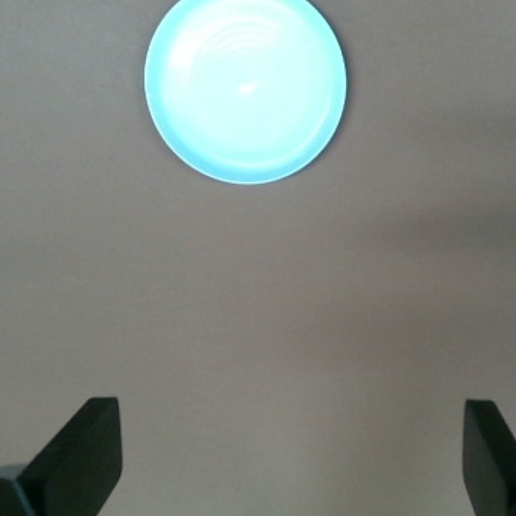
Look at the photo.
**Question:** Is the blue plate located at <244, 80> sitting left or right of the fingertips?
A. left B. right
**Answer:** A. left

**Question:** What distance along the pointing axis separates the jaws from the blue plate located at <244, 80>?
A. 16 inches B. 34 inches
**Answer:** A. 16 inches

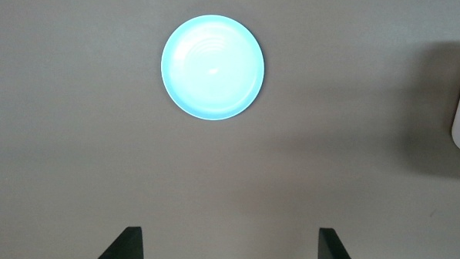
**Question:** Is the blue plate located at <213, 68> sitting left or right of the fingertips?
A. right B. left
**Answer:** B. left

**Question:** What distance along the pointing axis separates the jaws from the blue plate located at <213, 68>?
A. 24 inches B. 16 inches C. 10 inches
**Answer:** B. 16 inches

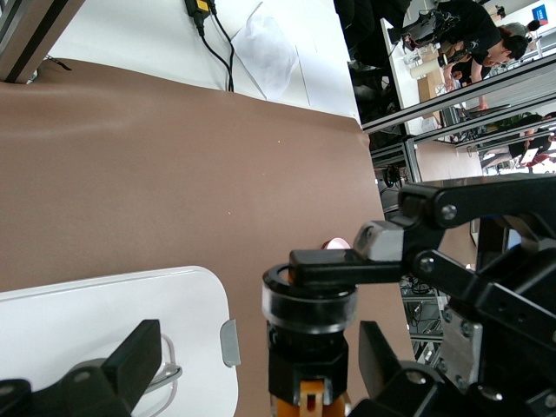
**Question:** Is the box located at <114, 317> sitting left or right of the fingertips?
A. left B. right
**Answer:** A. left

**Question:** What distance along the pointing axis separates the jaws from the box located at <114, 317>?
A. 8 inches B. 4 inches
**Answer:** A. 8 inches

